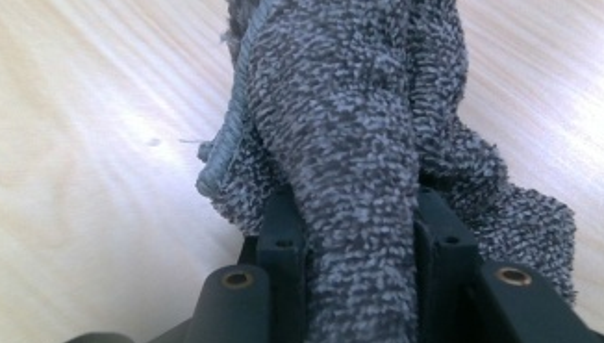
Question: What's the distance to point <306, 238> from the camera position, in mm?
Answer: 74 mm.

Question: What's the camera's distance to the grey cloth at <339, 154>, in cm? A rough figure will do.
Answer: 8 cm.

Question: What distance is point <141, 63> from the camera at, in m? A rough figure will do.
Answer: 0.17 m.

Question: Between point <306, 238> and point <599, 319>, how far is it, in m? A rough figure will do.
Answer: 0.13 m.

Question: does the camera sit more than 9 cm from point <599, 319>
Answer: Yes.

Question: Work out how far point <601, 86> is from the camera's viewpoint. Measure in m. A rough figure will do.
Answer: 0.19 m.

